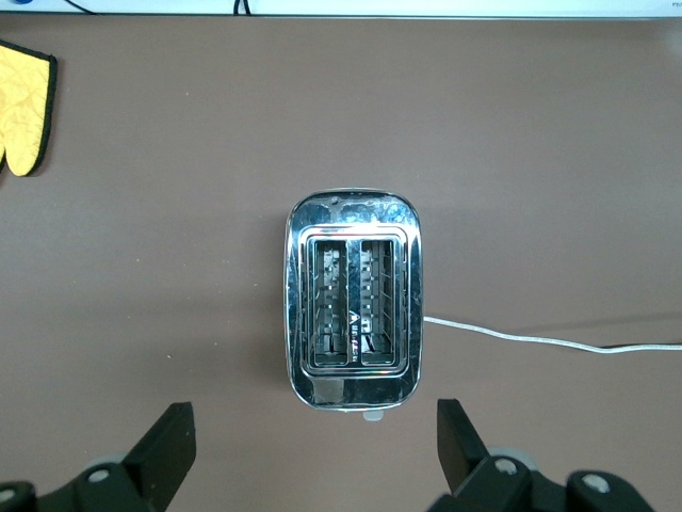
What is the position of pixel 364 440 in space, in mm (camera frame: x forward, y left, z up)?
(647, -34, -287)

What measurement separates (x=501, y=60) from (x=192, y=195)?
521 mm

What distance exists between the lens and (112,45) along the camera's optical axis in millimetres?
617

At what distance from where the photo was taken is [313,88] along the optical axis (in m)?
0.628

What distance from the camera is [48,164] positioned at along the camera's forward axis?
0.616 m

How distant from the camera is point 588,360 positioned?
2.147 ft

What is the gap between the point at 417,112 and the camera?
2.082 ft

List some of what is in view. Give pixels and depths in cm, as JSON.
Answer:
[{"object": "toaster", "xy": [354, 314], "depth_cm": 45.7}]

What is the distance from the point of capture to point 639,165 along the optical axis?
2.126 ft

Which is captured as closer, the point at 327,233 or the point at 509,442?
the point at 327,233

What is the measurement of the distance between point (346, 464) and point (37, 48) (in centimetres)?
79.1

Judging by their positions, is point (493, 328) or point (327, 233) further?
point (493, 328)

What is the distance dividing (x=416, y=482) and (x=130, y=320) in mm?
514

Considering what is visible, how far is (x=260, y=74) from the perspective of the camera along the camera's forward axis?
62.5 cm

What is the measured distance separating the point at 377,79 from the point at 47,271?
1.908ft

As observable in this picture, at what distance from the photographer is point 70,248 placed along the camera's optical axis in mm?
620

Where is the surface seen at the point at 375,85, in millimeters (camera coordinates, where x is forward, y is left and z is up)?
(631, -49, 264)
